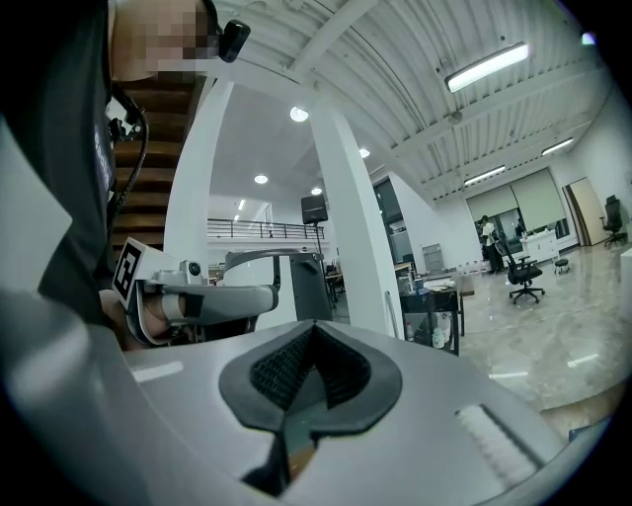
<question>What's the z-distance of the pole at <391, 311> from the camera, in m? Round it.</question>
<answer>0.7</answer>
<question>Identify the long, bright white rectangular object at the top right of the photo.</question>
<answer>It is a ceiling light fixture.</answer>
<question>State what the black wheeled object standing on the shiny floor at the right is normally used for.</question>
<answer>Sitting on</answer>
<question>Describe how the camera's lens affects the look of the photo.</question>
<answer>The wide-angle lens bends straight lines and leaves the corners dark.</answer>
